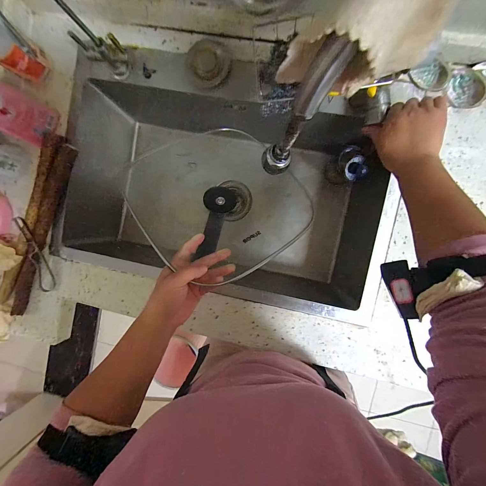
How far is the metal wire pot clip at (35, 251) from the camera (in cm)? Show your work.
Edge pixels: (22, 217), (50, 291)
Physical size ≈ 16.6 cm
Size in pixels = sqrt((50 - 22)^2 + (291 - 217)^2) = 79 px
Focal length ≈ 250 px
Depth = focal length * physical size / size in pixels = 250 * 16.6 / 79 = 52.5 cm
